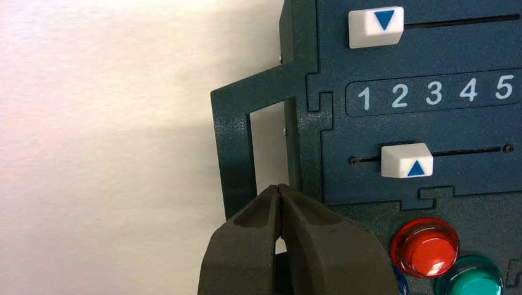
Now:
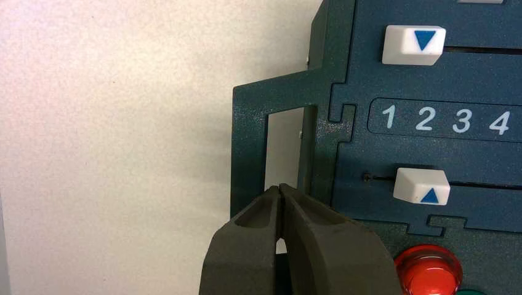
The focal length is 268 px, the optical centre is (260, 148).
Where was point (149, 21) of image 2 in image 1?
out of view
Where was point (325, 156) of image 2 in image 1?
moved
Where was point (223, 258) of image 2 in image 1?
on the gripper
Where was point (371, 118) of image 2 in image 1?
moved
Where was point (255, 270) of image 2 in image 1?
on the gripper
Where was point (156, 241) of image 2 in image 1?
out of view
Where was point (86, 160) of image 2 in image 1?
out of view
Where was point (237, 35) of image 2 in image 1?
out of view
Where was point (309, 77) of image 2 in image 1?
moved
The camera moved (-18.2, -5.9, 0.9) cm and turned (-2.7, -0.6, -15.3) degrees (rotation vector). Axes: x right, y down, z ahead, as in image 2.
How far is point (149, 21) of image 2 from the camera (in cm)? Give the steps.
In image 1: out of view, so can't triangulate
Depth by eye ≈ 18.2 cm
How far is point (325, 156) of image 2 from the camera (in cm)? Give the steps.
In image 1: it moved, so can't triangulate
Depth by eye ≈ 12.0 cm
